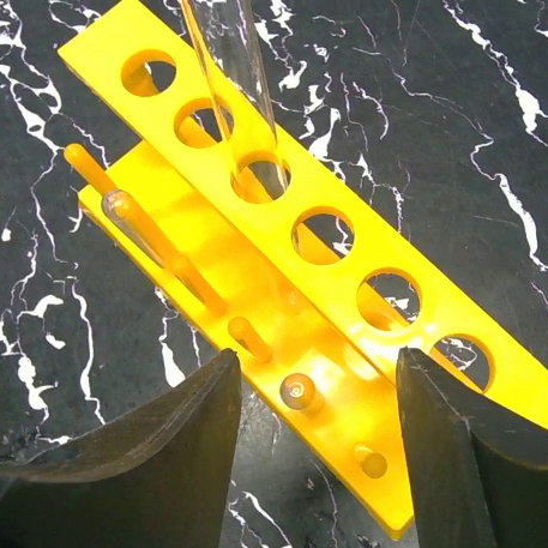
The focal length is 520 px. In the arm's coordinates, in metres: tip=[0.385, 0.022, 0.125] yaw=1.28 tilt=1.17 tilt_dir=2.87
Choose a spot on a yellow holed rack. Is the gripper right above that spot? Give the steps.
Yellow holed rack: at (277, 299)
Where the gripper would land: (315, 391)
Offset right in the picture ~ -0.019 m
Offset up in the picture ~ 0.045 m
Picture right, in the arm's axes = (cos(yaw), sin(yaw)) = (cos(1.28), sin(1.28)) = (0.287, 0.958)
Picture up, in the arm's axes = (-sin(yaw), cos(yaw)) = (-0.958, 0.287)
Move = offset right * picture right + offset up * picture up = -0.019 * (0.287, 0.958) + 0.045 * (-0.958, 0.287) = (-0.049, -0.005) m
New position = tip + move = (0.385, 0.022) + (-0.049, -0.005) = (0.336, 0.017) m
Distance to move = sqrt((-0.049)**2 + (-0.005)**2) = 0.049 m
Lined up (within 0.02 m)? 0.049 >= 0.02, so no
